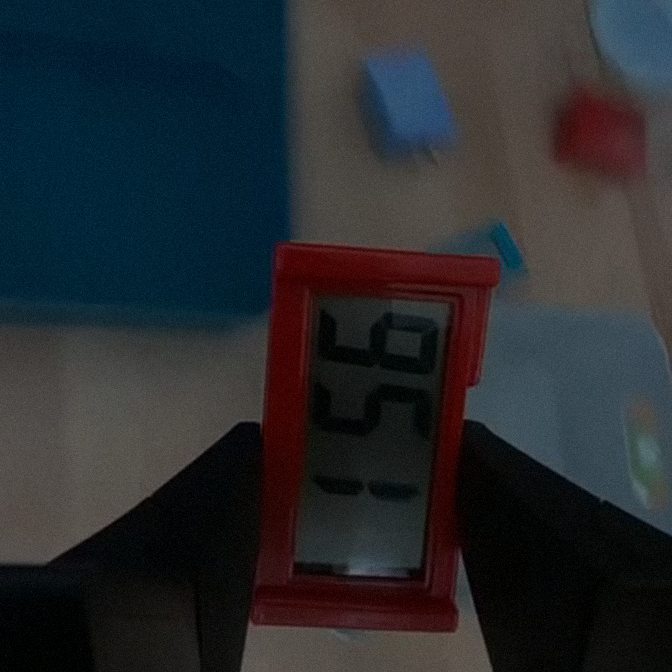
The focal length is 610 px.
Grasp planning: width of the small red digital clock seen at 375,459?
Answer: 1.2 inches
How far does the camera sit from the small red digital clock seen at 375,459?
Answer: 3.8 inches
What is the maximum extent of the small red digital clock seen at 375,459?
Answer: 2.4 inches
